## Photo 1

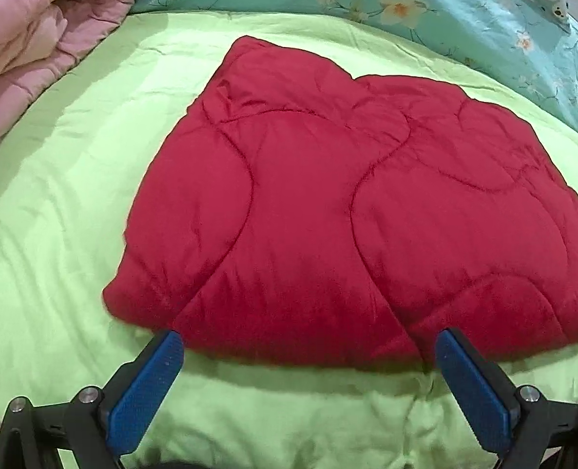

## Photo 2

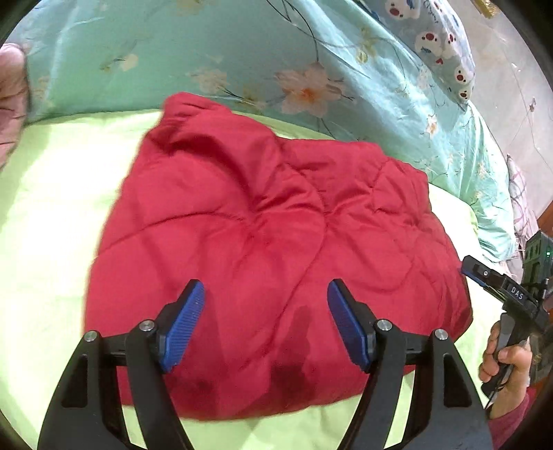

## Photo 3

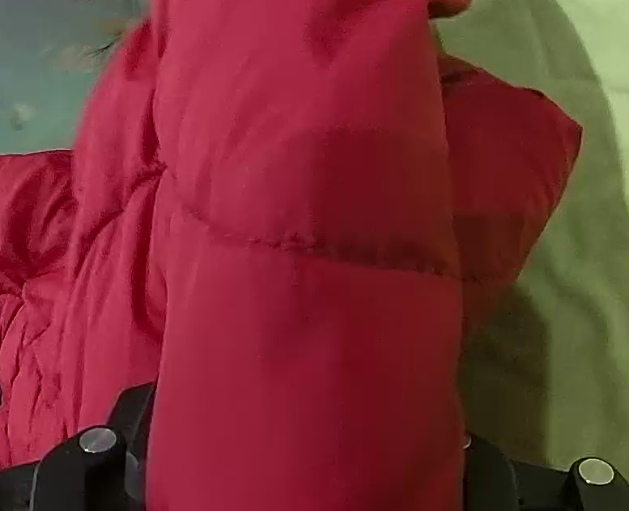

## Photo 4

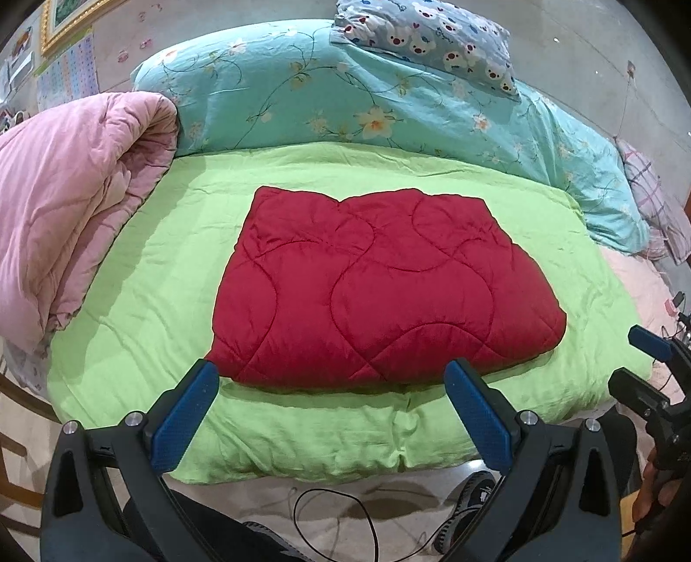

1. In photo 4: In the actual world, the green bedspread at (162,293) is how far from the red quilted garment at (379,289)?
35.8cm
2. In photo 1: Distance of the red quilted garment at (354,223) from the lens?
17.3cm
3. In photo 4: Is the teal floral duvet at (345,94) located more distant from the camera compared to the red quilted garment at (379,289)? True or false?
true
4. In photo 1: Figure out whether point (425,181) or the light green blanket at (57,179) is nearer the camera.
point (425,181)
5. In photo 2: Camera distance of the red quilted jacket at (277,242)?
17.2cm
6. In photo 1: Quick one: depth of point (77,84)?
37.5cm
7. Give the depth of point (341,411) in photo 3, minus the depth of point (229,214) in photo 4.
-45.7cm
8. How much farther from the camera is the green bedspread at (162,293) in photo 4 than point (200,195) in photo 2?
21.4cm
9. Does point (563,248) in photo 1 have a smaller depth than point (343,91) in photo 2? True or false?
true
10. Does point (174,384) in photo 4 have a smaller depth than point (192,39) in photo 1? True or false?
true
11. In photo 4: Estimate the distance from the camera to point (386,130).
64.1cm
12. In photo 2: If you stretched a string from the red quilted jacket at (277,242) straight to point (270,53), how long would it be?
26.3cm
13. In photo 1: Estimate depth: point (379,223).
17.3cm
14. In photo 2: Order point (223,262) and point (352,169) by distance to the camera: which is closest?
point (223,262)
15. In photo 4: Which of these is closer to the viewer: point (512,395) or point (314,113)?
point (512,395)
